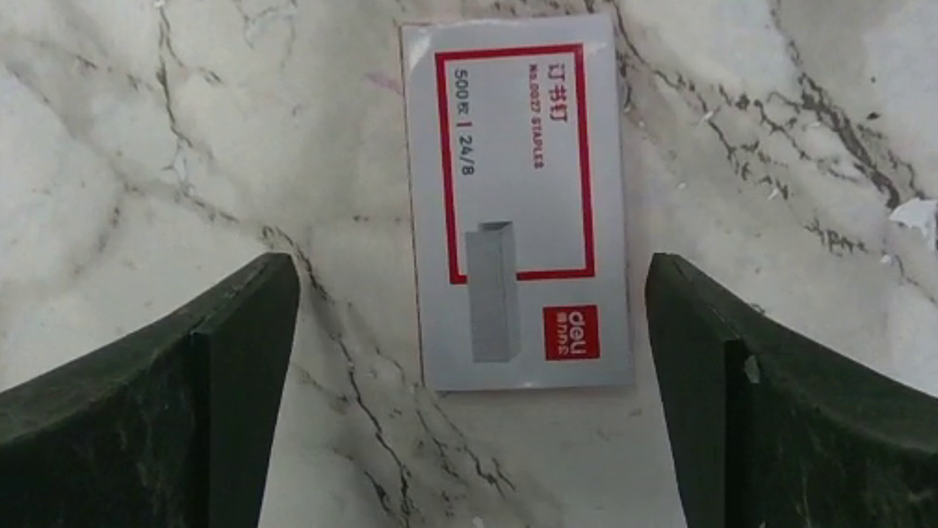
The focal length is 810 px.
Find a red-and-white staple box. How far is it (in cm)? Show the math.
Position in the image: (513, 201)
Opposite edges: (506, 20), (528, 389)
Size in the image = sqrt((528 - 506)**2 + (389 - 20)**2) = 370 px
Real size ~ 6.9 cm
Distance from the camera = focal length * real size / size in the image = 810 * 6.9 / 370 = 15.1 cm
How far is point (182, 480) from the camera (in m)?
0.093
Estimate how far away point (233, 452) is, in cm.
11.0
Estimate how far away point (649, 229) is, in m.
0.158
